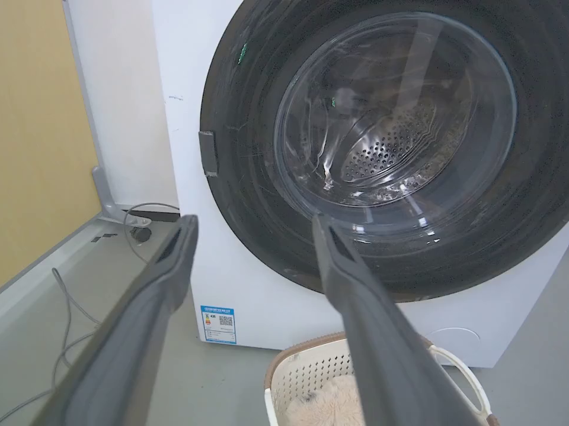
Question: Give the depth of the spot at pixel 288,344 relative to the camera.
Answer: The depth is 0.61 m.

Question: How far apart, point to point, are the spot at pixel 352,16 and the spot at pixel 463,57?
Answer: roughly 0.15 m

Question: Camera distance of the spot at pixel 226,297?
Answer: The spot at pixel 226,297 sits about 0.55 m away.

Question: Which of the spot at pixel 352,16 and the spot at pixel 473,159 is at the greater distance from the camera?
Answer: The spot at pixel 473,159 is deeper.

